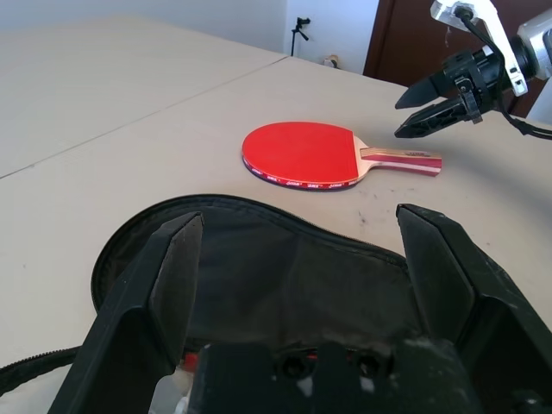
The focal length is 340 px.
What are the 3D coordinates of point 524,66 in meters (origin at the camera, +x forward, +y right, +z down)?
(0.351, 0.257, -0.147)

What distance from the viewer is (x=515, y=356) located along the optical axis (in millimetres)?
69

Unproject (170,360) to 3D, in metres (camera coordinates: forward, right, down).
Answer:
(0.087, -0.027, 0.039)

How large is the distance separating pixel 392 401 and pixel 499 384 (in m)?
0.035

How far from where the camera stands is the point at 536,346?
6.5cm

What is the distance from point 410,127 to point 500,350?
443 millimetres

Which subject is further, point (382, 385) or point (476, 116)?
point (476, 116)

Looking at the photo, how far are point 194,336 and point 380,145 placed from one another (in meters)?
0.381

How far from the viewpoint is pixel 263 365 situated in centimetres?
6.0

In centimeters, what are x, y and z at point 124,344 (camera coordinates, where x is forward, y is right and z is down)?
(7.3, -3.3, 2.9)

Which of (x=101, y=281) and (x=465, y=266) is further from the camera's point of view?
(x=101, y=281)

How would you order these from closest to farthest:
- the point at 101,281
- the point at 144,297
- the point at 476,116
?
the point at 144,297
the point at 101,281
the point at 476,116

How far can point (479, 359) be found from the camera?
7.8cm

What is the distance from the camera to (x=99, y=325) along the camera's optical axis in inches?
2.81

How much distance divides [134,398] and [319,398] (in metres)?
0.046

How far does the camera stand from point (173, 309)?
0.297 feet

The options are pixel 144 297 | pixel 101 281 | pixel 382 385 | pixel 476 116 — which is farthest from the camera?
pixel 476 116

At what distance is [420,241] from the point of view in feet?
0.337

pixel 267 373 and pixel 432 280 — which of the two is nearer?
pixel 267 373

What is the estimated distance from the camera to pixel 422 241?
4.00 inches

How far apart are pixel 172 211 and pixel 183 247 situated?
9.64 inches

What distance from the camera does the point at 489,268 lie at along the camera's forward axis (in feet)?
0.267
